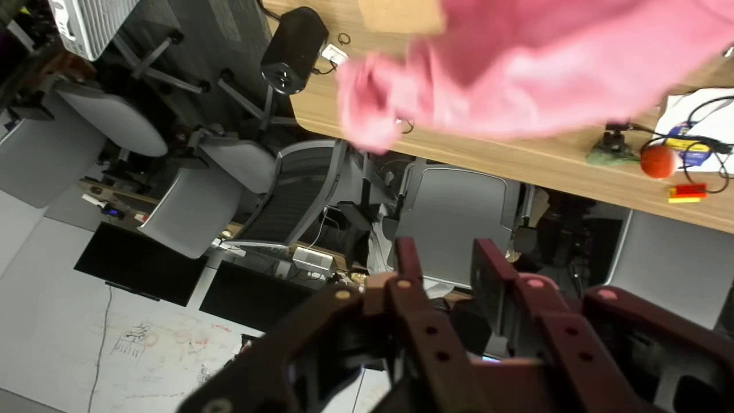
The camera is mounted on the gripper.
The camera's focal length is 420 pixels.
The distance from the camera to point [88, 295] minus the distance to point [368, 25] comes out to 2.68 m.
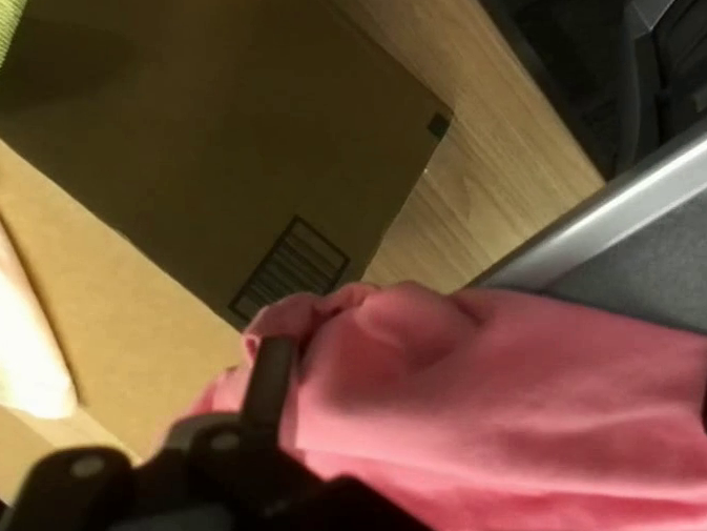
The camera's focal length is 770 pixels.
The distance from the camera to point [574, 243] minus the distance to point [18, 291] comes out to -0.23 m.
